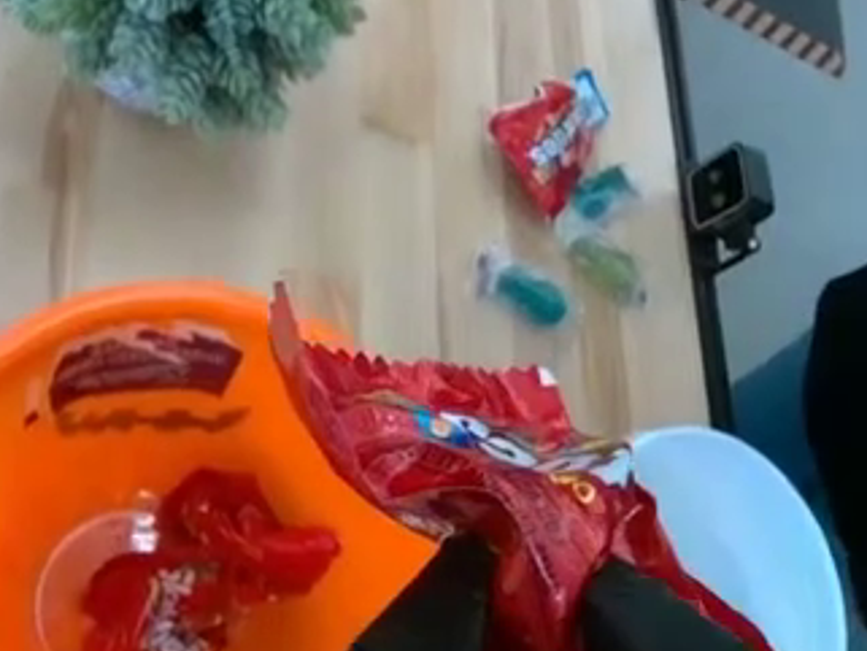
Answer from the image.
In a re-render with exponential distance fog, which would show weaker contrast, the red candy packet at (455,444) or the spiky green plant?

the spiky green plant

To centre the spiky green plant, which direction would be productive to pan, right or left?

left

When the spiky green plant is pulled away from the red candy packet at (455,444), which side of the spiky green plant goes first, right or left?

left

If the spiky green plant and the red candy packet at (455,444) swapped places, would the spiky green plant look smaller to the camera afterward?

no

A curtain is lowered over the photo from its top edge. Which of the spiky green plant or the red candy packet at (455,444) gets covered first?

the spiky green plant

